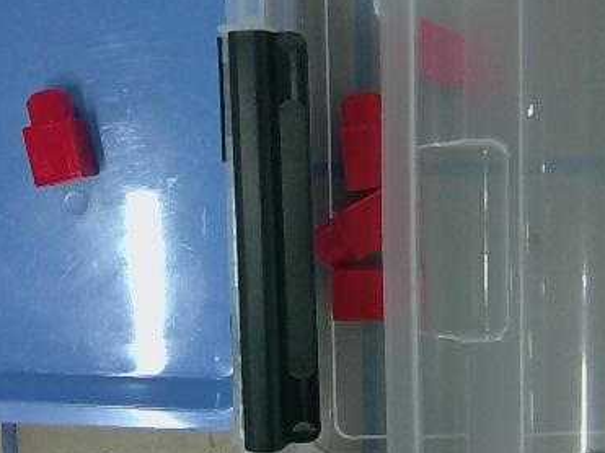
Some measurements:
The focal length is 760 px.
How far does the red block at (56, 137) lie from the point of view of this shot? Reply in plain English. From where the picture was taken, the red block at (56, 137) is about 18.2 inches away.
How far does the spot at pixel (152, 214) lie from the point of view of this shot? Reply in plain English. From where the picture was taken, the spot at pixel (152, 214) is about 19.3 inches away.
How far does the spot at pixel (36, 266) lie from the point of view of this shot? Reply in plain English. From where the picture was taken, the spot at pixel (36, 266) is about 19.4 inches away.
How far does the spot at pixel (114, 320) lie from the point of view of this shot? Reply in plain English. From where the picture was taken, the spot at pixel (114, 320) is about 19.5 inches away.
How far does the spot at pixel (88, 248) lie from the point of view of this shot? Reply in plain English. From where the picture was taken, the spot at pixel (88, 248) is about 19.3 inches away.
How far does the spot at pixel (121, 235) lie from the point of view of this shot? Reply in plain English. From where the picture was taken, the spot at pixel (121, 235) is about 19.3 inches away.
